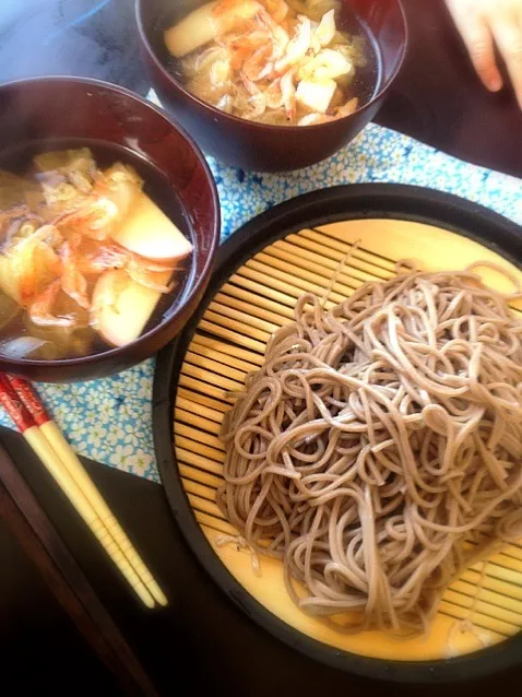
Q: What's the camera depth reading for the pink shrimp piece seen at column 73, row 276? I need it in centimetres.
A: about 53.3 centimetres
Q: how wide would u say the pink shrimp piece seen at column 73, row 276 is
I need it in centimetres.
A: about 1.1 centimetres
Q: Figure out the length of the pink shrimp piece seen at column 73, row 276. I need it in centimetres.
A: about 3.6 centimetres
